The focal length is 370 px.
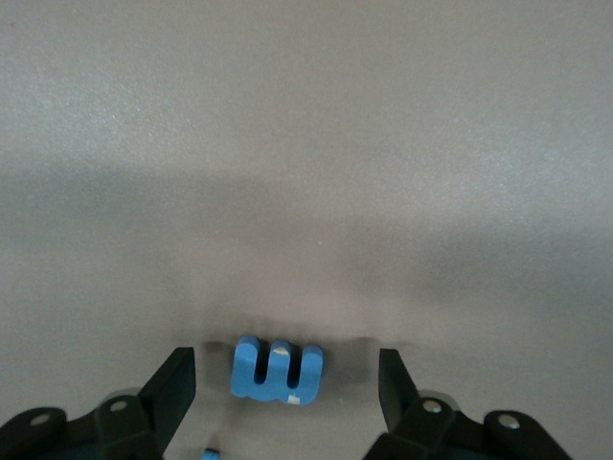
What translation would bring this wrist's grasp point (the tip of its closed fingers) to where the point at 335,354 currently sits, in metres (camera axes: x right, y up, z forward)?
(0.021, 0.012, -0.007)

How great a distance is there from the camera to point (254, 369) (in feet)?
0.484

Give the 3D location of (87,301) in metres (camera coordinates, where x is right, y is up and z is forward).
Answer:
(-0.092, -0.028, 0.153)

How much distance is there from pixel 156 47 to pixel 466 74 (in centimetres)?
12.1

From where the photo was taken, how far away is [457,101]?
0.474 ft

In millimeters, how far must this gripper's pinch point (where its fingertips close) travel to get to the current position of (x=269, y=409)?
16

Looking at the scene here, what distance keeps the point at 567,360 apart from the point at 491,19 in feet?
0.471

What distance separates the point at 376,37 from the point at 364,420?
0.158m

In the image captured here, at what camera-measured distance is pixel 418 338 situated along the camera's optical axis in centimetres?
15.6

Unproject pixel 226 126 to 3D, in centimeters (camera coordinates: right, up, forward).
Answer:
(-3.3, 4.2, 14.5)

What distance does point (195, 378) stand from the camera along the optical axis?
158 mm

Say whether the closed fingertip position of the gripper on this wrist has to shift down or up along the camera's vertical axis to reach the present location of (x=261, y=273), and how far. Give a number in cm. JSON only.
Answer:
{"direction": "up", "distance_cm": 4.6}

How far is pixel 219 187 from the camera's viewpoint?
14.8cm

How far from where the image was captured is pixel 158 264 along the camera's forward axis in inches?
5.97

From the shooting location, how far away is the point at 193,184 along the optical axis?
5.82 inches

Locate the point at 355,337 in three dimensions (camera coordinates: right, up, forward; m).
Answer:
(0.019, -0.044, 0.156)

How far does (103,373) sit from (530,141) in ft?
0.658

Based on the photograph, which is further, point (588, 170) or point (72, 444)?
point (588, 170)

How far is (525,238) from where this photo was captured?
0.151 metres

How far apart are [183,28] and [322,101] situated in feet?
0.196

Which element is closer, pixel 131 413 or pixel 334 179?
pixel 131 413

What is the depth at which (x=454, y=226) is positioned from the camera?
0.151 meters

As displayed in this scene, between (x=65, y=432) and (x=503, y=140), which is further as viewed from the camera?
(x=503, y=140)

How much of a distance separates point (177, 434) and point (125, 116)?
0.135 metres

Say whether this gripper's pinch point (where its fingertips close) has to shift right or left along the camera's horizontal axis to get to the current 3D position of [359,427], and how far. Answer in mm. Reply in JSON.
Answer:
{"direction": "right", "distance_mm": 32}
